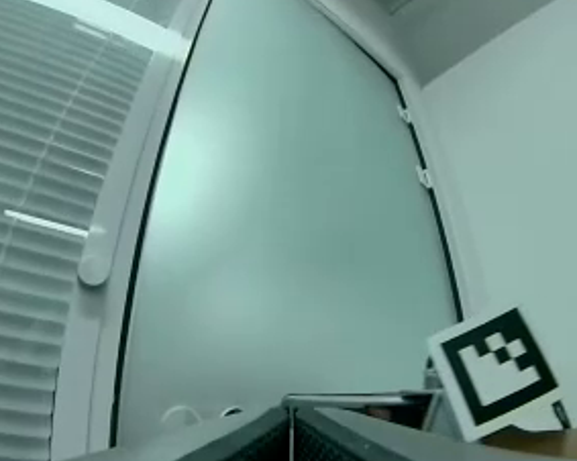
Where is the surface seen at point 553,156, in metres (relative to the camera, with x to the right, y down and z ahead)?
(0.953, -0.290, 0.908)

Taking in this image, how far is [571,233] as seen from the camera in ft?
2.622

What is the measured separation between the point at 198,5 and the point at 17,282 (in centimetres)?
65.0

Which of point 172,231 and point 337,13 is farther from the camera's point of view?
point 337,13

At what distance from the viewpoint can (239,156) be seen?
1.668 ft

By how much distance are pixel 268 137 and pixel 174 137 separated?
0.624 feet

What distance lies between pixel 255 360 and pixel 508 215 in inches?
42.06

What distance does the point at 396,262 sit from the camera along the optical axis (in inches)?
27.43

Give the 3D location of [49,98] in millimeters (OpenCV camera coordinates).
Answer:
(-307, -177, 330)

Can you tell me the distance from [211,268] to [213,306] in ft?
0.171

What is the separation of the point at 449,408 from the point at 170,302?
307 millimetres

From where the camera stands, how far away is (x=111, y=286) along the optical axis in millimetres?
295

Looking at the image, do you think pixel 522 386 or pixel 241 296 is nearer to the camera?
pixel 522 386

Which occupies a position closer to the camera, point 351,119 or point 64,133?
point 64,133

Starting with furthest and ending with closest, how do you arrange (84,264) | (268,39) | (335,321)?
1. (268,39)
2. (335,321)
3. (84,264)

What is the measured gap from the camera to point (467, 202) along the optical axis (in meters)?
1.130

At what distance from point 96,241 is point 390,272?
0.572m

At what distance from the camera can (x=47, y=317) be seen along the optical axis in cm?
25.0

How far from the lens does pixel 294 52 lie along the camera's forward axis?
784 millimetres

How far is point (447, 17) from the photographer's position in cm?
166.5

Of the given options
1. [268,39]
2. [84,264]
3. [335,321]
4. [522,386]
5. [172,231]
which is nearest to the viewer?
[522,386]

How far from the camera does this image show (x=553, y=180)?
0.890 metres

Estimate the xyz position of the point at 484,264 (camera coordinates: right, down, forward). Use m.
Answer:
(0.715, 0.112, 1.009)
